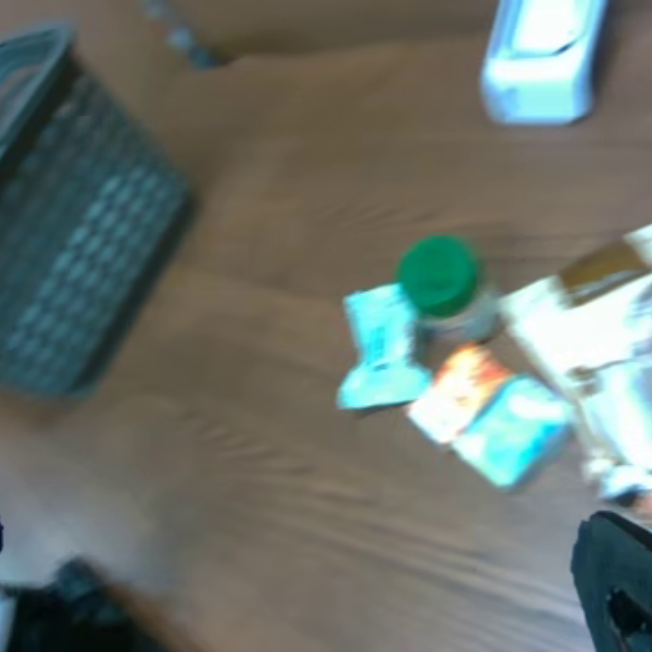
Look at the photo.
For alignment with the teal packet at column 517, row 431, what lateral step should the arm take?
15.8 cm right, more or less.
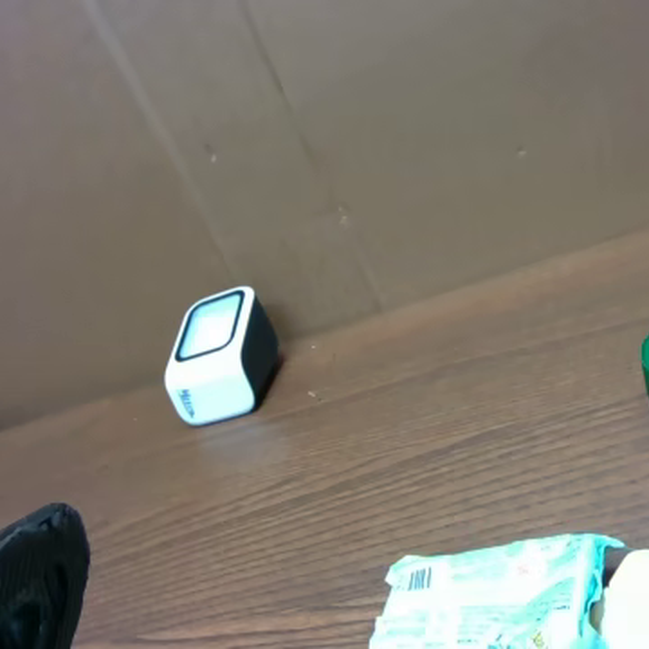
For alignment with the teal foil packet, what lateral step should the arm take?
5.1 cm right, more or less.
